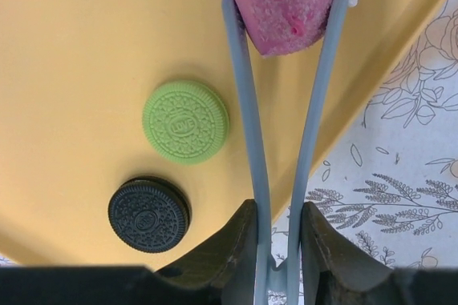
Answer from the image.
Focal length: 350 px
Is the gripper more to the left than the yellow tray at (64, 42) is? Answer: no
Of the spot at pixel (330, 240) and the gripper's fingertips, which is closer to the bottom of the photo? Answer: The spot at pixel (330, 240) is nearer the bottom of the photo than the gripper's fingertips.
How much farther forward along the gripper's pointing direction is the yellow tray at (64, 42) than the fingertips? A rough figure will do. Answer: 0.08 metres from the fingertips.
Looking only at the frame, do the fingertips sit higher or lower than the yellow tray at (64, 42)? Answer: The fingertips are lower in the frame.
